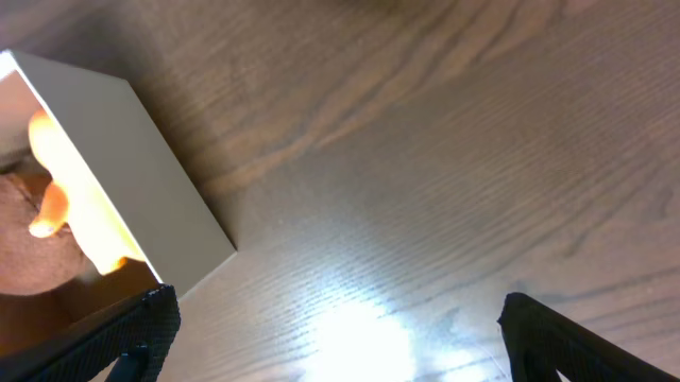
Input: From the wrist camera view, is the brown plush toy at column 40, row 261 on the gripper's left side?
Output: yes
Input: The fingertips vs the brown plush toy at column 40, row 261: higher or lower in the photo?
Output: lower
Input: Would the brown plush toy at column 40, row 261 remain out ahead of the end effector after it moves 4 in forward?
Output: yes
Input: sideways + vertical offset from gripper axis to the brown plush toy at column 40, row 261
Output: 9.1 in to the left, 3.6 in down
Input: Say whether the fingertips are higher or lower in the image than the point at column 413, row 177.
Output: lower
